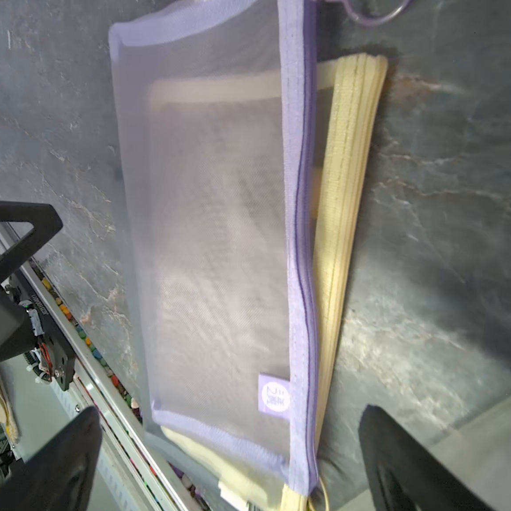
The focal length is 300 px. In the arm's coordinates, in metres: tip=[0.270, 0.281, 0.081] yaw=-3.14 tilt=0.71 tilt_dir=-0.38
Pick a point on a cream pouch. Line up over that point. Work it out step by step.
Cream pouch: pixel (348, 183)
Spot straight below the gripper: (304, 354)
Error right in the image: about 0.012 m
Error up in the image: about 0.072 m
Image right, in the arm's axes = (cos(yaw), sin(yaw)) = (cos(-3.14), sin(-3.14)) = (-1.000, -0.002)
Image up, in the arm's axes = (-sin(yaw), cos(yaw)) = (0.002, -1.000)
Move = error right * image right + error up * image up = 0.012 * (-1.000, -0.002) + 0.072 * (0.002, -1.000) = (-0.012, -0.072) m
Goal = tip + move = (0.270, 0.281) + (-0.012, -0.072) = (0.258, 0.209) m
Length of the move = sqrt((-0.012)^2 + (-0.072)^2) = 0.073 m
Lined up to begin with (within 0.02 m)? 0.073 >= 0.02, so no
